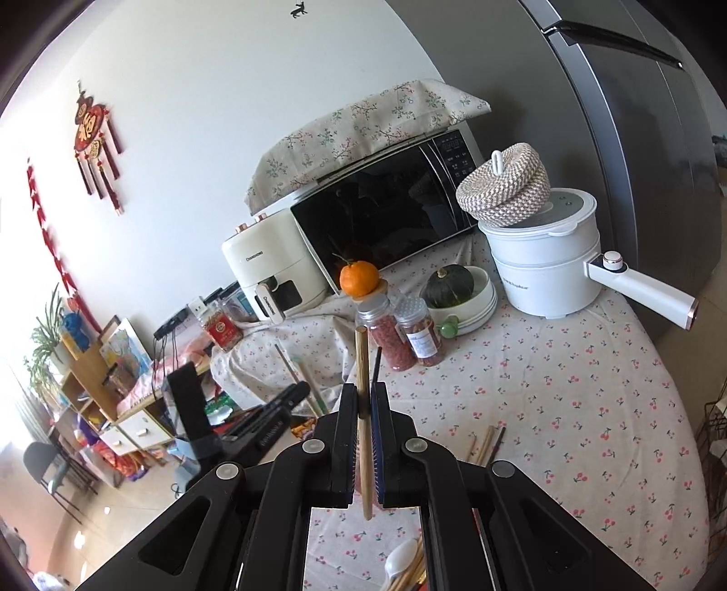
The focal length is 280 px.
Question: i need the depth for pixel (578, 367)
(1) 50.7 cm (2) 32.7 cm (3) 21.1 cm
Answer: (2)

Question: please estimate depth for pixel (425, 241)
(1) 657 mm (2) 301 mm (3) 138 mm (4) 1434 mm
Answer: (1)

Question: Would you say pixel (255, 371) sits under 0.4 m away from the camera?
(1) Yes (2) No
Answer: (2)

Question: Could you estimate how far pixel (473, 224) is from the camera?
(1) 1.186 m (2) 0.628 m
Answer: (2)

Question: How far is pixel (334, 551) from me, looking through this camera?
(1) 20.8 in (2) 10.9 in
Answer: (2)

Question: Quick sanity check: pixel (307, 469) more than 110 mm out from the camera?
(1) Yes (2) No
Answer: (2)

